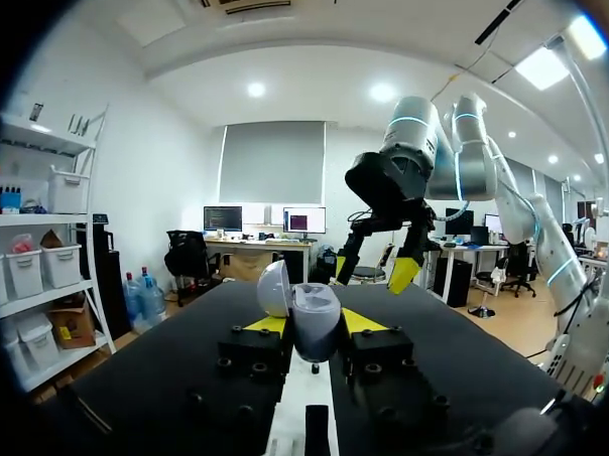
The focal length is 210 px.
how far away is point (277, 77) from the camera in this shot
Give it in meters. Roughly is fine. About 1.80 m.
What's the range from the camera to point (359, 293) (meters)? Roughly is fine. About 0.61 m from the camera.
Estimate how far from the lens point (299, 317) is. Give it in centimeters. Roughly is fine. Around 10 cm.
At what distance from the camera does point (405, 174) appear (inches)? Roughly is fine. I'd estimate 10 in.
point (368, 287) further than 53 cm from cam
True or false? true
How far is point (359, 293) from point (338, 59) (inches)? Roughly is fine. Close to 78 in.
